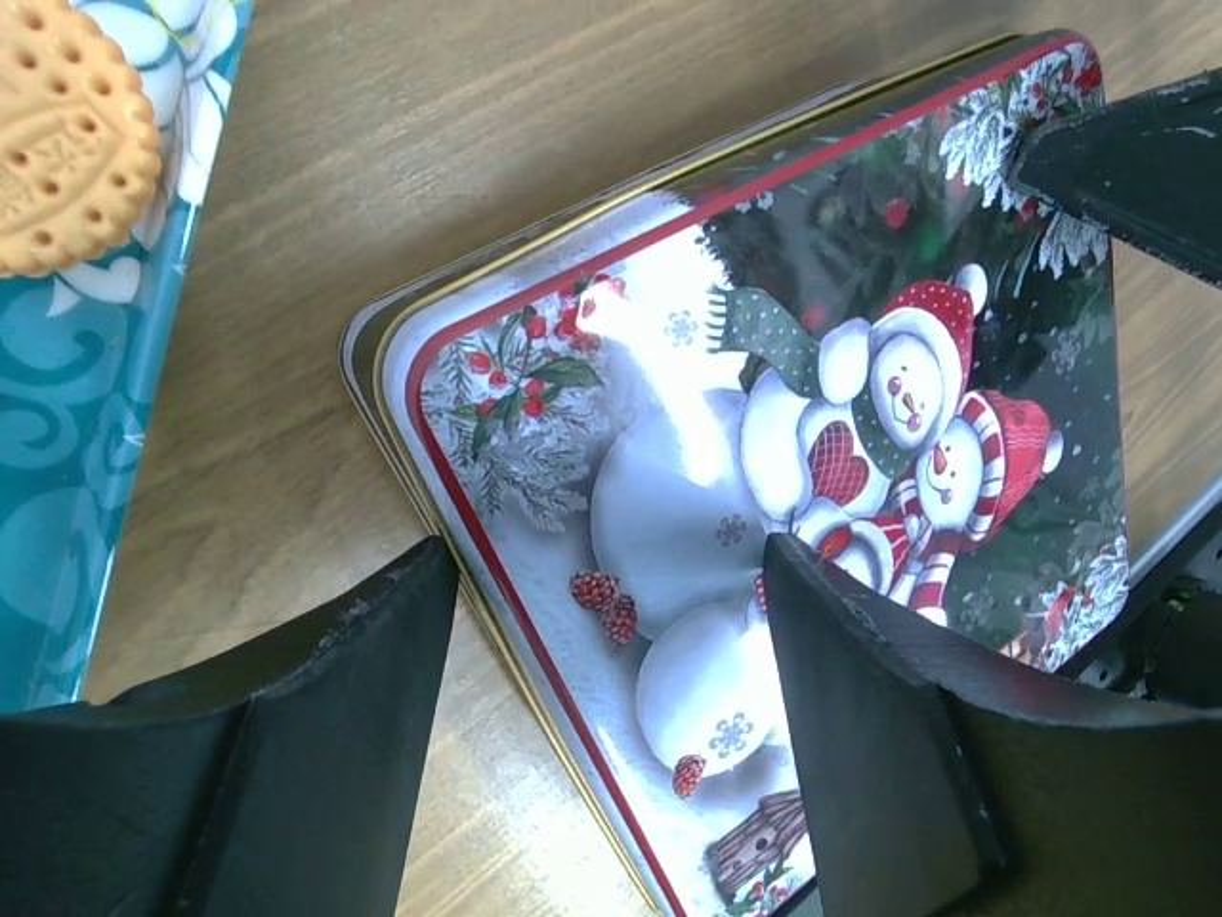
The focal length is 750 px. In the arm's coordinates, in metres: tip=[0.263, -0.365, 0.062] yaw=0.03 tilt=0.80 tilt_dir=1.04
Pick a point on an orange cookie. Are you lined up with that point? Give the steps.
Orange cookie: at (79, 132)
Going straight down, the gripper lands at: (607, 540)
Offset right in the picture ≈ -0.081 m
Offset up in the picture ≈ 0.075 m
Picture right, in the arm's axes = (cos(yaw), sin(yaw)) = (cos(0.03), sin(0.03)) = (1.000, 0.030)
Picture up, in the arm's axes = (-sin(yaw), cos(yaw)) = (-0.030, 1.000)
Move = offset right × picture right + offset up × picture up = -0.081 × (1.000, 0.030) + 0.075 × (-0.030, 1.000) = (-0.083, 0.073) m
Target = tip + move = (0.263, -0.365) + (-0.083, 0.073) = (0.180, -0.292) m
Distance to move = √((-0.083)² + 0.073²) = 0.111 m
Lined up (within 0.02 m)? 0.111 ≥ 0.02, so no
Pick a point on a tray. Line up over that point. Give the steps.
Tray: at (642, 386)
Going straight down, the gripper lands at: (607, 540)
Offset right in the picture ≈ -0.002 m
Offset up in the picture ≈ 0.033 m
Picture right, in the arm's axes = (cos(yaw), sin(yaw)) = (cos(0.03), sin(0.03)) = (1.000, 0.030)
Picture up, in the arm's axes = (-sin(yaw), cos(yaw)) = (-0.030, 1.000)
Move = offset right × picture right + offset up × picture up = -0.002 × (1.000, 0.030) + 0.033 × (-0.030, 1.000) = (-0.003, 0.033) m
Target = tip + move = (0.263, -0.365) + (-0.003, 0.033) = (0.260, -0.332) m
Distance to move = √((-0.003)² + 0.033²) = 0.033 m
Lined up already (within 0.02 m)? 0.033 ≥ 0.02, so no
